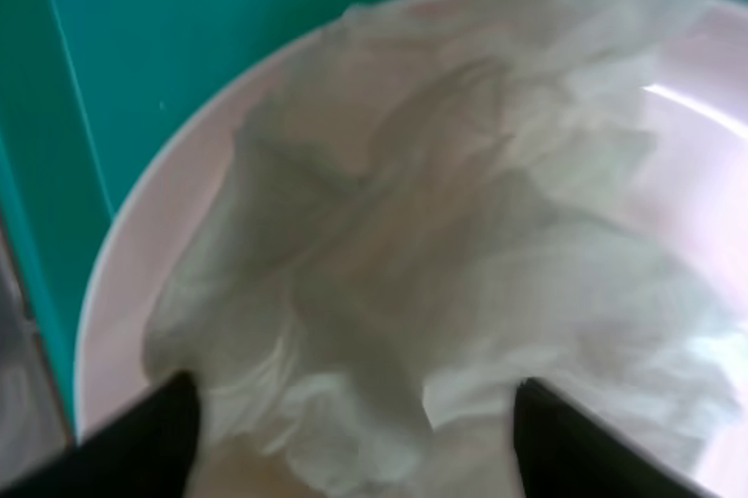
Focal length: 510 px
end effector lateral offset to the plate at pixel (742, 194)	Right 3 in.
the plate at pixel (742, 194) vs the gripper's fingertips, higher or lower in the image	Higher.
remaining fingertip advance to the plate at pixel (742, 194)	1 in.
